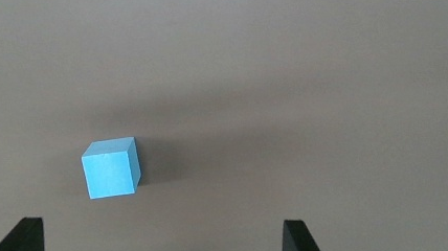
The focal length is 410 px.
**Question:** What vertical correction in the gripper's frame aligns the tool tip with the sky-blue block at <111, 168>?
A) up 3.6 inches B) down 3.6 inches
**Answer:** B) down 3.6 inches

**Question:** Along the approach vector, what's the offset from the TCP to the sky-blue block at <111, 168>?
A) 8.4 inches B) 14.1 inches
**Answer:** B) 14.1 inches

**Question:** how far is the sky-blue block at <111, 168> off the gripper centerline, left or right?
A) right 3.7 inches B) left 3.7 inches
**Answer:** B) left 3.7 inches

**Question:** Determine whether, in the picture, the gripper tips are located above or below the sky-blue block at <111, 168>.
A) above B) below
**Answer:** B) below

